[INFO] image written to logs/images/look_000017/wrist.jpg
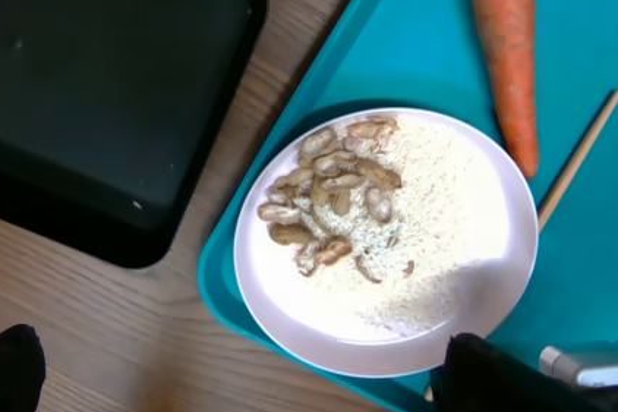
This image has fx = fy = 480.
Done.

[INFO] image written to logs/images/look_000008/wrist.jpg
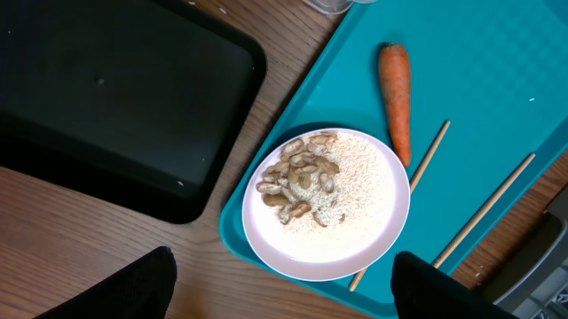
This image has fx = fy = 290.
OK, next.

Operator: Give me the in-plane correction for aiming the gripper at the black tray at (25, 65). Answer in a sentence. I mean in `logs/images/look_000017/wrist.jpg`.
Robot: Move the gripper 5.2 inches to the left and 0.4 inches up.
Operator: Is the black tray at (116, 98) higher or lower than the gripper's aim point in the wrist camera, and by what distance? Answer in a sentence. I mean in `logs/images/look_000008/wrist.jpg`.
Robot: You need 0.2 inches up.
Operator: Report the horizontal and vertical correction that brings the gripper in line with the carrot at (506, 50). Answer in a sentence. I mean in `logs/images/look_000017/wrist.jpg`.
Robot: Shift it 5.5 inches to the right and 1.0 inches up.
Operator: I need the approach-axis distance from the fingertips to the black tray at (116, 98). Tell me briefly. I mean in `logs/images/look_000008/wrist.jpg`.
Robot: About 7.7 inches along the axis.
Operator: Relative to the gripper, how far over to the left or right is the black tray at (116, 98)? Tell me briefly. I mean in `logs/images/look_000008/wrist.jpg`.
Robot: Close to 6.2 inches to the left.
